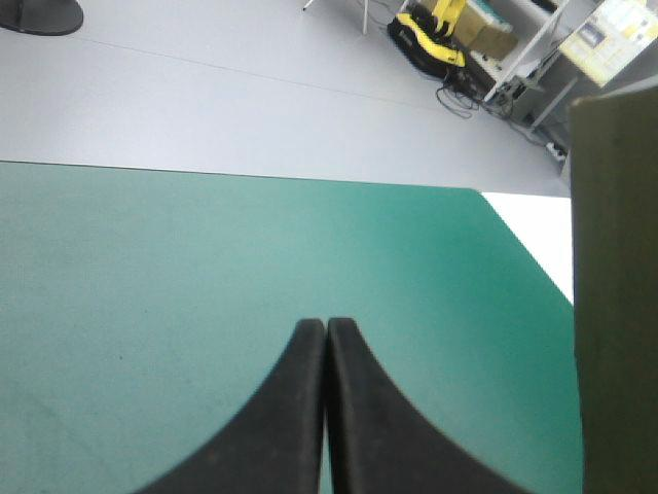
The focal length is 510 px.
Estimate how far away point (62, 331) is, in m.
0.390
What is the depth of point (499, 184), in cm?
306.7
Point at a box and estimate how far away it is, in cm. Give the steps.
Location: (480, 30)
Edges: (459, 17), (516, 45)
Apparent span = √((516 − 459)² + (45 − 17)²) = 64 px
Actual span ≈ 51.2 cm
Depth = focal length × actual span ÷ apparent span = 510 × 51.2 ÷ 64 = 408.0 cm
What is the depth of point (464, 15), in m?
3.875
